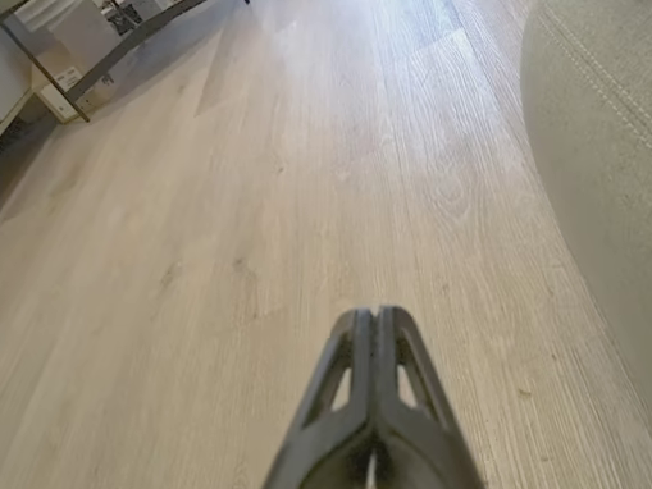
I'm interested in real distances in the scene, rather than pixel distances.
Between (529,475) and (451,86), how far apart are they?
29.08 inches

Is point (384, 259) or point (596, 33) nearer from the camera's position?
point (596, 33)

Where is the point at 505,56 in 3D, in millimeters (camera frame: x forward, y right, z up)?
(1087, 314, 327)

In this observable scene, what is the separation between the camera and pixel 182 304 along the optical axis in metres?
1.099

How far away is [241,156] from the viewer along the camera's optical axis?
138.9cm

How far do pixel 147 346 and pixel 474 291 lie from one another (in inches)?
22.66

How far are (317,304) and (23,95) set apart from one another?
6.146 feet

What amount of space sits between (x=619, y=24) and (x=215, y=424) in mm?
693

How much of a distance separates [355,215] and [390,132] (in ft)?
0.679

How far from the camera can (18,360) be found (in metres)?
1.294

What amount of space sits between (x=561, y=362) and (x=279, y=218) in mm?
615

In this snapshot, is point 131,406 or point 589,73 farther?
point 131,406

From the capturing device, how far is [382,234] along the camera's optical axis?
92.8cm

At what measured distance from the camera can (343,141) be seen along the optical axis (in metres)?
1.194

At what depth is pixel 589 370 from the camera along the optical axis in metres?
0.601

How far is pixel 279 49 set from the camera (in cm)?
176.3

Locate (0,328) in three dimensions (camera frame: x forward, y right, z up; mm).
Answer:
(1457, -714, -185)

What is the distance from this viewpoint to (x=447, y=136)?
1014 millimetres

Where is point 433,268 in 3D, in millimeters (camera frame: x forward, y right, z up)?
(819, 140, -31)

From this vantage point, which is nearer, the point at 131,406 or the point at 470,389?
the point at 470,389

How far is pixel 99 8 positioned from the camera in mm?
2462

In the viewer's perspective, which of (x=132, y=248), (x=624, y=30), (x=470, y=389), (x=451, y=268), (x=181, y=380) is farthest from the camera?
(x=132, y=248)

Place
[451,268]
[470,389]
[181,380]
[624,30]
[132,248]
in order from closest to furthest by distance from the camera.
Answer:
1. [624,30]
2. [470,389]
3. [451,268]
4. [181,380]
5. [132,248]
